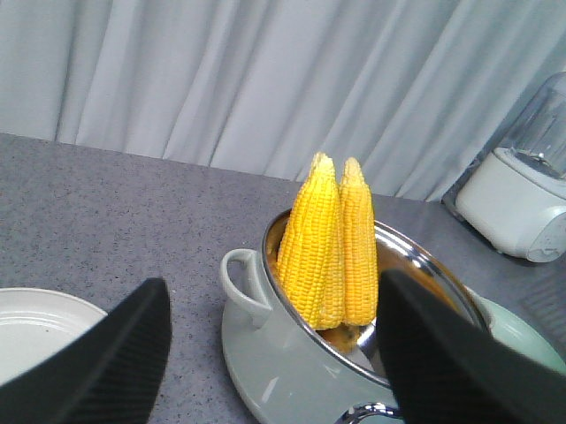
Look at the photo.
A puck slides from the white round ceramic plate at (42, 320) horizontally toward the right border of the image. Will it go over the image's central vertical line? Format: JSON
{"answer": "yes"}

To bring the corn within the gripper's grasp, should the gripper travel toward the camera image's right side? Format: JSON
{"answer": "yes"}

